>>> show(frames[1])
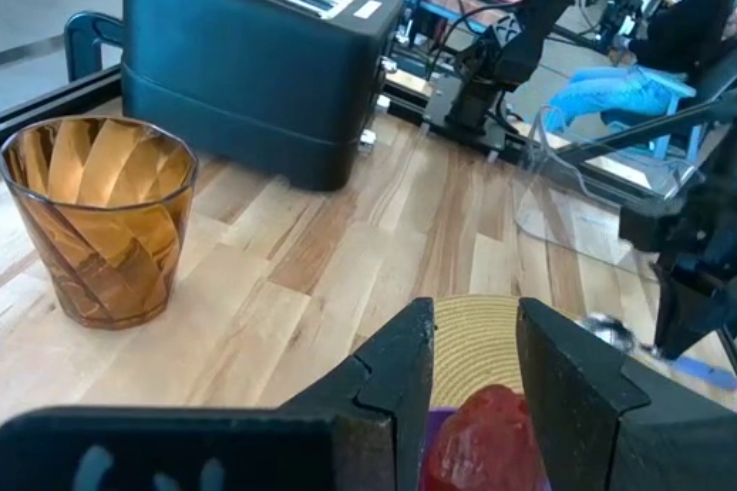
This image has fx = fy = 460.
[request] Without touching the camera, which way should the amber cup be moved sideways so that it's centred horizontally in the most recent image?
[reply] right
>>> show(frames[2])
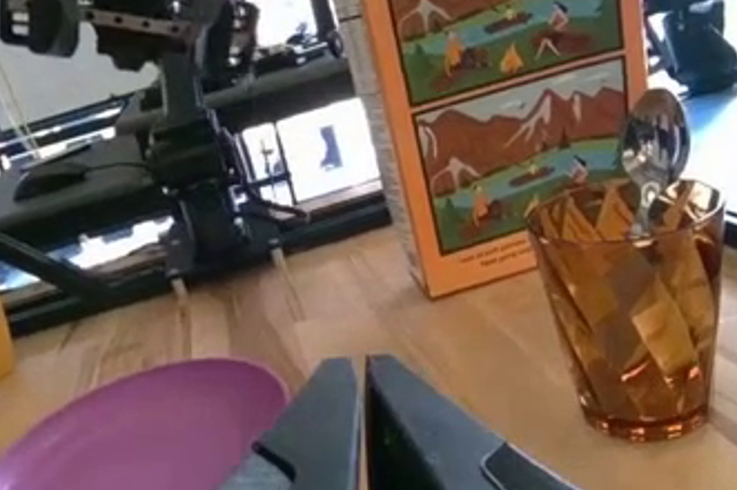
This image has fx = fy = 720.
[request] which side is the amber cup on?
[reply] right
